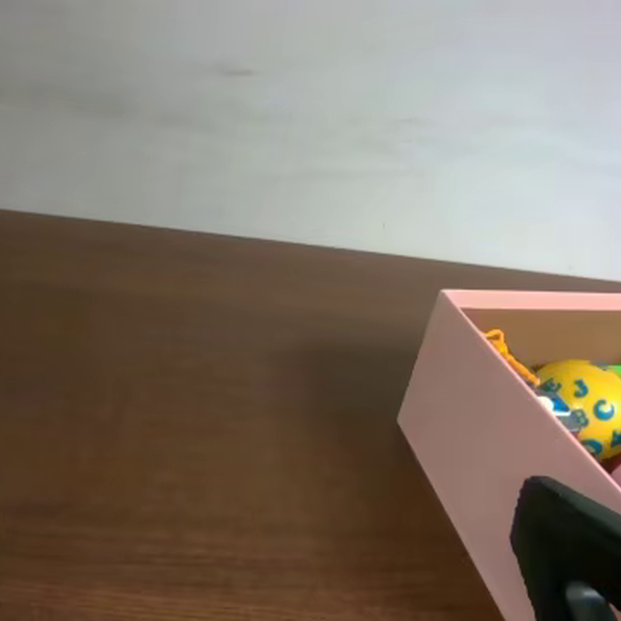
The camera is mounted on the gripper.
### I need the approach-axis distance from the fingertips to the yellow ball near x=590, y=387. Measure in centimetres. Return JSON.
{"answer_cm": 20.9}

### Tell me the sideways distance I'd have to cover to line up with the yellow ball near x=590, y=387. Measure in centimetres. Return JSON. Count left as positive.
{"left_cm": -20.2}

